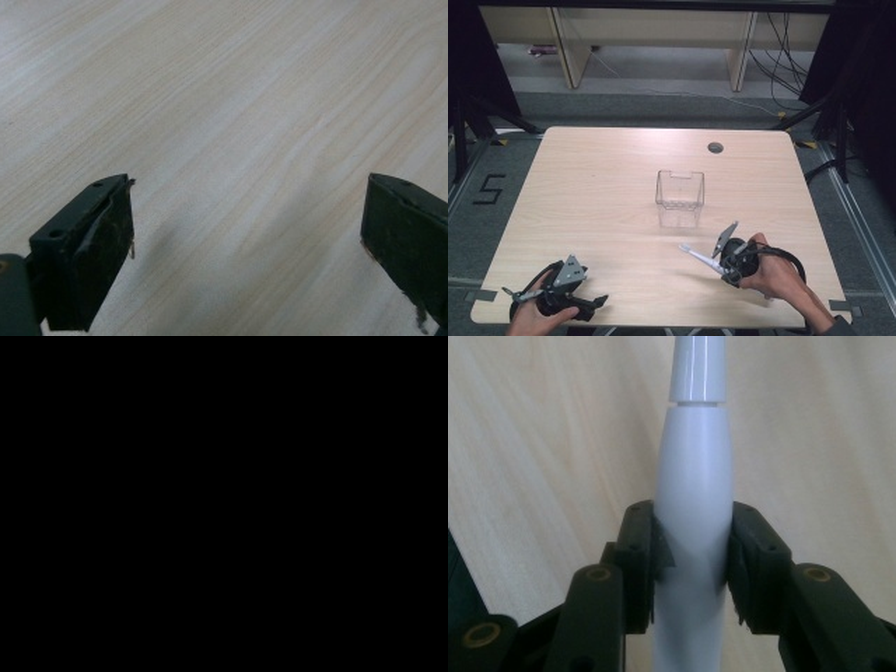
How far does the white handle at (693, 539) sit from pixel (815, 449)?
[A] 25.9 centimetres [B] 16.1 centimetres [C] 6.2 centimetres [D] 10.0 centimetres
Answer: D
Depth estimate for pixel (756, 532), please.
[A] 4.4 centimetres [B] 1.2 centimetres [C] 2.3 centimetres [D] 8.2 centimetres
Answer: D
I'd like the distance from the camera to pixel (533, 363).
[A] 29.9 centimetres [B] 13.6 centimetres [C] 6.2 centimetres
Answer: B
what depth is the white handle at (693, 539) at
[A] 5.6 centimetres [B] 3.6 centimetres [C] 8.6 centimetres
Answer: C
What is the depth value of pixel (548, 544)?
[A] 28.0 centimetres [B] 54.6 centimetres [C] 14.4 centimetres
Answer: C
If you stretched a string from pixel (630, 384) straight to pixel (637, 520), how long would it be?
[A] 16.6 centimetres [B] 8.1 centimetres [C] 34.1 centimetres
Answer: B
